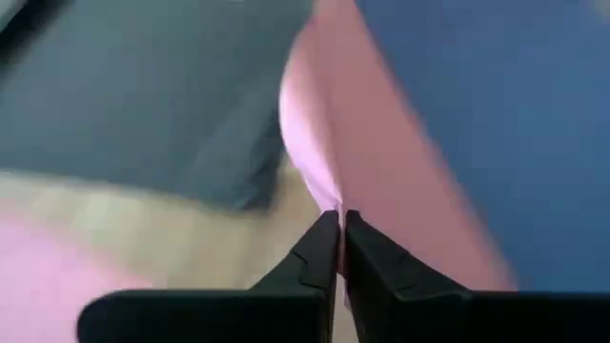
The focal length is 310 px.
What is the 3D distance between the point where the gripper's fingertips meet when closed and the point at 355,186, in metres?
0.115

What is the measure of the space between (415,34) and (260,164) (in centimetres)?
17.2

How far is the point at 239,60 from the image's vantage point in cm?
28.1

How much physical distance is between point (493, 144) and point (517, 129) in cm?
2.2

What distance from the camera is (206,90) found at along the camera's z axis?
0.272 m

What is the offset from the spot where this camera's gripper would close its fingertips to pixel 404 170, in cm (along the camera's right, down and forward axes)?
(6.0, -2.2, 11.3)

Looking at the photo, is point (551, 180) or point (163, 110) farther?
point (163, 110)

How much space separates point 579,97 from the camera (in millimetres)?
225

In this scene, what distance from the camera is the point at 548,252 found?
0.629 ft

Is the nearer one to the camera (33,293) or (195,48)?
(33,293)

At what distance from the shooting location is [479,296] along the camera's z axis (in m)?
0.034

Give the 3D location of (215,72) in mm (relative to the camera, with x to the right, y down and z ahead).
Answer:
(-83, -92, 278)

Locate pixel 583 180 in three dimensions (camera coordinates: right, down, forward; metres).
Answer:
(0.185, 0.004, 0.205)

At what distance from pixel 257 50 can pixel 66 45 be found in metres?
0.209

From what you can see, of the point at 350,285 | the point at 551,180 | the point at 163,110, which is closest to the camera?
the point at 350,285

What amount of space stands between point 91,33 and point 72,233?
21.4 centimetres

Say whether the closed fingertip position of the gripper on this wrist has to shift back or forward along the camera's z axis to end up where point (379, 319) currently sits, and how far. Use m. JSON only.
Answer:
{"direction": "back", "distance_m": 0.046}

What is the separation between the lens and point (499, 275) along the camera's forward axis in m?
0.190

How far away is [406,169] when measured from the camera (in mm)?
222

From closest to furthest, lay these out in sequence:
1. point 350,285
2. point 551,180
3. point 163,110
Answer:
1. point 350,285
2. point 551,180
3. point 163,110

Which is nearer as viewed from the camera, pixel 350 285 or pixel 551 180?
pixel 350 285

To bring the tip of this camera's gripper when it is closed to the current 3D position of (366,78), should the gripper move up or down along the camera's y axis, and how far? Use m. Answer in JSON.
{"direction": "up", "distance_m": 0.098}

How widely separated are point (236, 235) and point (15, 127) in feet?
0.808

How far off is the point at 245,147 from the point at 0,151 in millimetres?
230

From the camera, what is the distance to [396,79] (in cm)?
25.0

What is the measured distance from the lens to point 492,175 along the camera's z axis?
0.213 meters

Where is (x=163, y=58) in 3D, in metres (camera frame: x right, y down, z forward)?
(-0.138, -0.111, 0.293)
